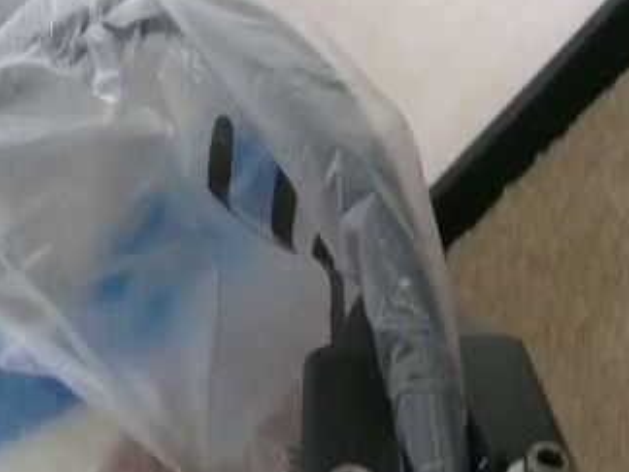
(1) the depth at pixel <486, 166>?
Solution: It's 496 mm away.
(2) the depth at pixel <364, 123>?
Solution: It's 108 mm away.
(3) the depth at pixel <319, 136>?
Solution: It's 110 mm away.
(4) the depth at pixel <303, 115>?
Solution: It's 112 mm away.
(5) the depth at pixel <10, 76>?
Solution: It's 157 mm away.
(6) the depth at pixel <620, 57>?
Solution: It's 495 mm away.
